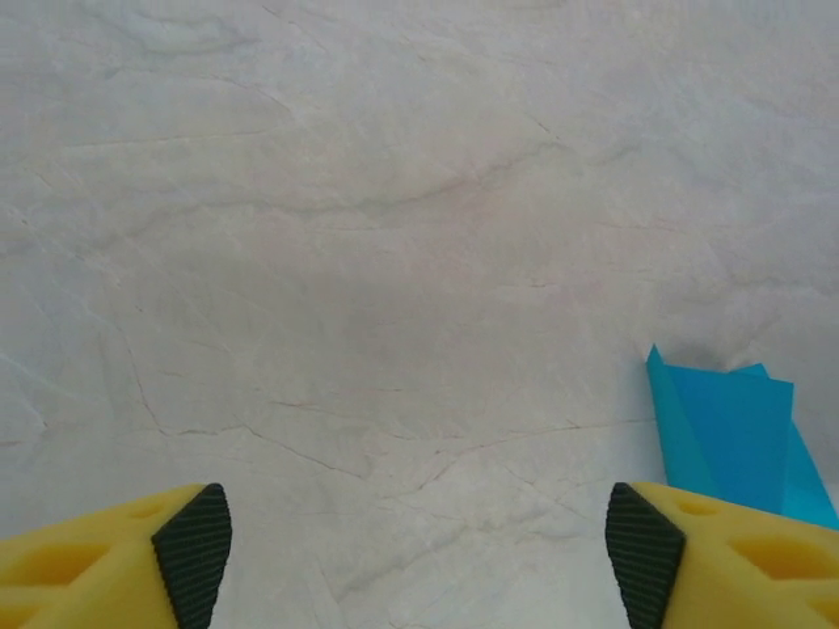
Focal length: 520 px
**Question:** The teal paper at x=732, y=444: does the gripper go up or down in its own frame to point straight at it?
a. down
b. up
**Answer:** a.

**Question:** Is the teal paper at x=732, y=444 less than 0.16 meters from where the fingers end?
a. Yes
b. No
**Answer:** b.

